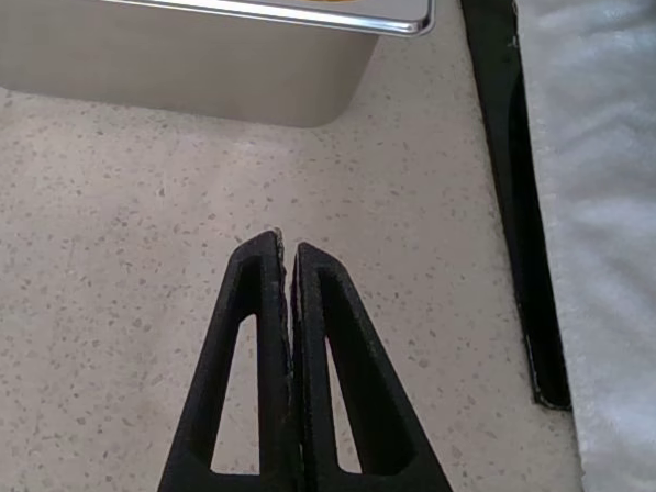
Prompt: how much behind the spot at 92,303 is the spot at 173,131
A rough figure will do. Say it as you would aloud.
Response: Seven centimetres

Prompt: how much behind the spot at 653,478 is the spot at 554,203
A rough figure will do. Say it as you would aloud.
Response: Eight centimetres

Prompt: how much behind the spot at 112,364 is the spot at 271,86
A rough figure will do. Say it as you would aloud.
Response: Six centimetres

